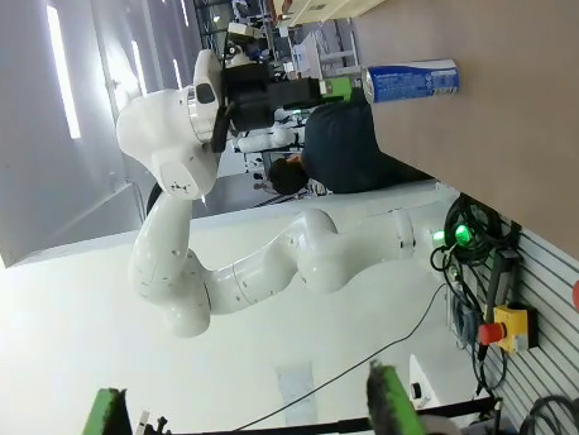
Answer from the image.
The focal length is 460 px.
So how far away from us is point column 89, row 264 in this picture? approx. 2.04 m
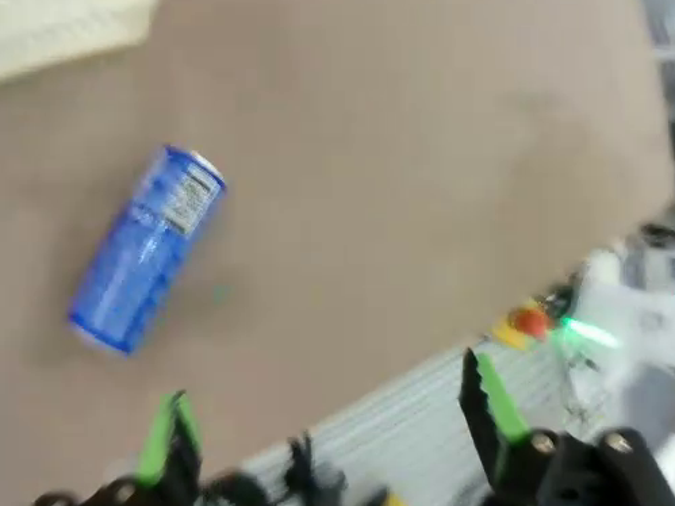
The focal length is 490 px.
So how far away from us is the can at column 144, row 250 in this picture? approx. 0.29 m
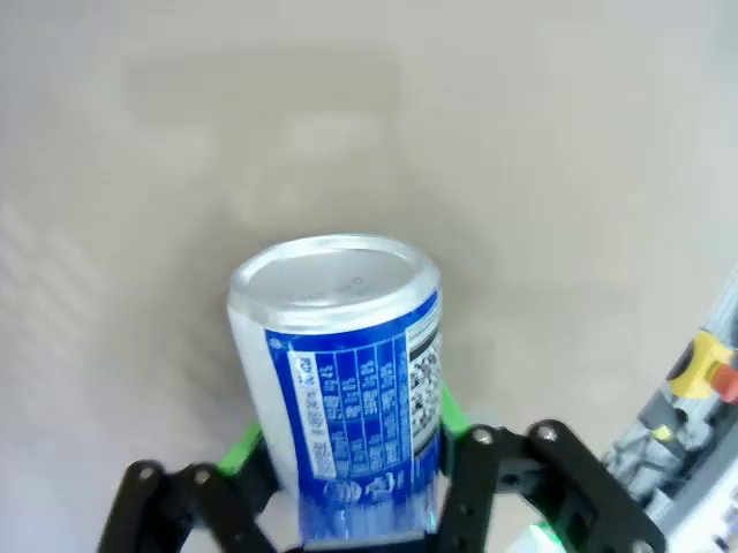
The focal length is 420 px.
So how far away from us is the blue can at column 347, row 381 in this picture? approx. 0.09 m
